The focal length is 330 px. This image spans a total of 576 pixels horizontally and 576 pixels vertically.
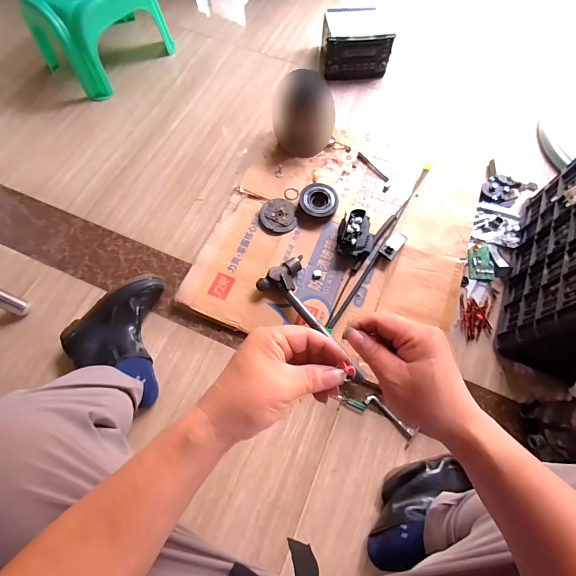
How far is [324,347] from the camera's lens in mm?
292

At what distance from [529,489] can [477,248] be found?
29.81 inches

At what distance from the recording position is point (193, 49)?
1.233 m

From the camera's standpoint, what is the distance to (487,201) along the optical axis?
0.919 metres

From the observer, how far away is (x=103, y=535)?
0.233 m

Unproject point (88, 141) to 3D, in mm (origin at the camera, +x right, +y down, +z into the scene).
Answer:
(-609, -450, 1023)

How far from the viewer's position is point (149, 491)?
24.5 centimetres

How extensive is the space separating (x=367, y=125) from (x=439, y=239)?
43.5 cm

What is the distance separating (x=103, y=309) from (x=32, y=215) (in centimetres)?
43.4

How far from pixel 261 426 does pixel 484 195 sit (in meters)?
0.946

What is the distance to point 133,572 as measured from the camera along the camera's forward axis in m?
0.244

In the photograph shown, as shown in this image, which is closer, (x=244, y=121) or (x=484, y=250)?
(x=484, y=250)

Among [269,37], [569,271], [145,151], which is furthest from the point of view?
[269,37]

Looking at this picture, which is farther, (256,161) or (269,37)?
(269,37)

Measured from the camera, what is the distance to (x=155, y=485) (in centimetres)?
24.7

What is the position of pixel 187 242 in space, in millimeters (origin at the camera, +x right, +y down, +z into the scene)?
(-267, -121, 889)

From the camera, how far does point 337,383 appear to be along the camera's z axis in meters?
0.286

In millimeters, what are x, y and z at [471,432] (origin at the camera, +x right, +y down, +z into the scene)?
(142, 112, 258)

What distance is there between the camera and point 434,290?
81.2 cm

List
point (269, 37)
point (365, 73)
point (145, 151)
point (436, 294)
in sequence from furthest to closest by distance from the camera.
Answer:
point (269, 37) → point (365, 73) → point (145, 151) → point (436, 294)

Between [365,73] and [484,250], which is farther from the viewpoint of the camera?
[365,73]

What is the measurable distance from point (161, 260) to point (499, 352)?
85.5 cm

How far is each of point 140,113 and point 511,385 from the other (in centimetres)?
130.4
